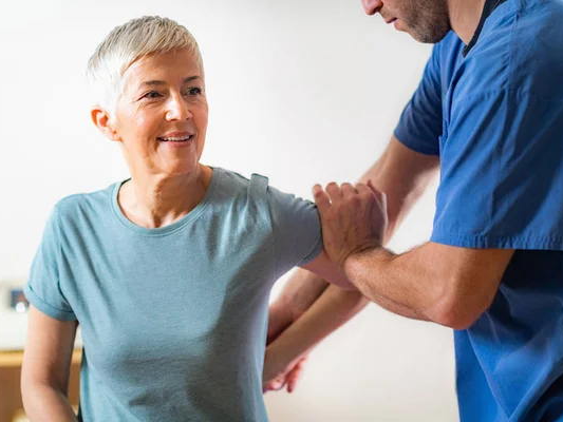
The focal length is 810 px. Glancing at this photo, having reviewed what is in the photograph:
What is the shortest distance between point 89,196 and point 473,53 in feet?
2.57

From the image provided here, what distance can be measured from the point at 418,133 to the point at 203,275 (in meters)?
0.66

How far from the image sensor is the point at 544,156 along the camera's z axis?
125 cm

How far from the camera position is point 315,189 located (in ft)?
5.37

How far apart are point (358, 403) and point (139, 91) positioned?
2.18m

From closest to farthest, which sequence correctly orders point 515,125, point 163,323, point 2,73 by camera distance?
point 515,125, point 163,323, point 2,73

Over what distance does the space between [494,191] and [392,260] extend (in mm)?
282

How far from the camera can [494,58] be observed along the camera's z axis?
126cm

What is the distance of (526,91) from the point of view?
1234 millimetres

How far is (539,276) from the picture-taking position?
4.46 ft

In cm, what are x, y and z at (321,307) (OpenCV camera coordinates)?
(9, 21, 179)

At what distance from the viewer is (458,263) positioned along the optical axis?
1298mm

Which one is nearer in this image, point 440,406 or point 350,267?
point 350,267

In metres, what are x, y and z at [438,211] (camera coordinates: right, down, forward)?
(0.27, 0.00, 1.38)

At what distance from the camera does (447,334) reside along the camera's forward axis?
335 centimetres

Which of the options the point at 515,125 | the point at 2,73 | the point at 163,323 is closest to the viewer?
the point at 515,125

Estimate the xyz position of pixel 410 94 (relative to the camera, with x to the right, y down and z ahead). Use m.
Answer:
(0.52, -0.47, 3.28)

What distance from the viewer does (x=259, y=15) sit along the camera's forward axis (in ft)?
10.3

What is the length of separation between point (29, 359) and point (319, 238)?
61 centimetres

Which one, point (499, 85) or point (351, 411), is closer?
point (499, 85)

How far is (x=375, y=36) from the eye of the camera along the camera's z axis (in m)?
3.23

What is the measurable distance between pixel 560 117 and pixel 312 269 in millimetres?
638

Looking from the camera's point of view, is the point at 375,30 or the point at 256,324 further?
the point at 375,30
